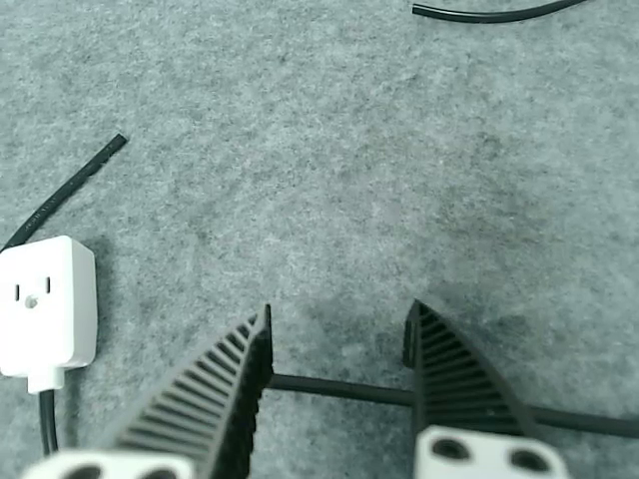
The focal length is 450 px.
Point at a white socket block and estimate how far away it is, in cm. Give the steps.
Position in the image: (47, 276)
Edge pixels: (48, 239), (48, 388)
Size in pixels = 388 - 239 = 149 px
True size ≈ 5.4 cm
Depth = focal length × true size / size in pixels = 450 × 5.4 / 149 = 16.3 cm
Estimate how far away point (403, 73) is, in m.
0.212
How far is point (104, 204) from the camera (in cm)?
20.0
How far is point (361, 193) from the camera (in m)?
0.189
